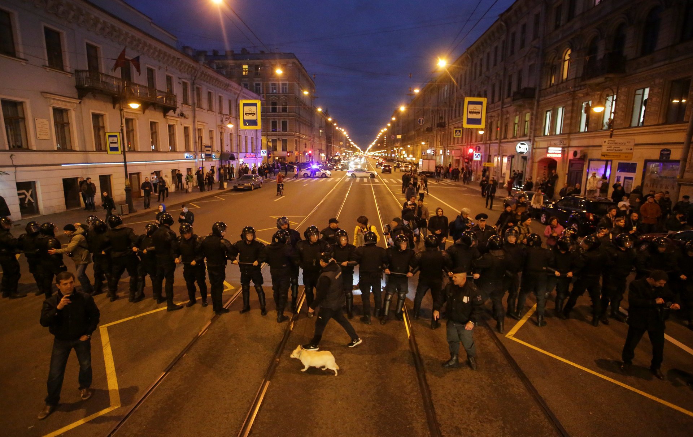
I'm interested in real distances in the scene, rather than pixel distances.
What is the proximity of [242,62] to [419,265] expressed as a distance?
7403cm

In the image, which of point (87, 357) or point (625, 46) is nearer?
point (87, 357)

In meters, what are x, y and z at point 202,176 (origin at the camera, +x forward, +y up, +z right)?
(28.73, 3.28, -11.35)

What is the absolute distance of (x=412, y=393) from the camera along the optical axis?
491cm

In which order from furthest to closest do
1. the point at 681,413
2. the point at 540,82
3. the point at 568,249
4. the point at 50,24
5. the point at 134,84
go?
the point at 540,82 → the point at 134,84 → the point at 50,24 → the point at 568,249 → the point at 681,413

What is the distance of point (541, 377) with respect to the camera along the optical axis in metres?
5.29

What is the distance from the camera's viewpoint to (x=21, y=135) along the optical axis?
16766 millimetres

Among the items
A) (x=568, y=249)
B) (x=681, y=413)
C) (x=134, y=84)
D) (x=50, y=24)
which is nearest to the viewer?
(x=681, y=413)

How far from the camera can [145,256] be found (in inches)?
297

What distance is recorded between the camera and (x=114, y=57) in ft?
72.4

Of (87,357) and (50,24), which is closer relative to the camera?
(87,357)

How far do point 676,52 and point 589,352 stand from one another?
18546 millimetres

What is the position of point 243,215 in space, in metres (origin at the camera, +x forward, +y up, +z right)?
(18.17, 0.13, -5.14)

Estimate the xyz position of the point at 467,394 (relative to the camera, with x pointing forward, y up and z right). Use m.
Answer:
(4.89, -2.36, 1.62)

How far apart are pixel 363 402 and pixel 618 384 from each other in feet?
12.1

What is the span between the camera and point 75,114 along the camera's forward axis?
1938 cm

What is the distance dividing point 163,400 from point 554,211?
54.4 ft

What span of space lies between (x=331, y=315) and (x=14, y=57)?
19698 mm

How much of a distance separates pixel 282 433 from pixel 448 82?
61649mm

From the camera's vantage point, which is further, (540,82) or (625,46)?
(540,82)

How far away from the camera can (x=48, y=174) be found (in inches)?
700

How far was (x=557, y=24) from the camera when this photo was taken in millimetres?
27172

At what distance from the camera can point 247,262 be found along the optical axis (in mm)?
6945
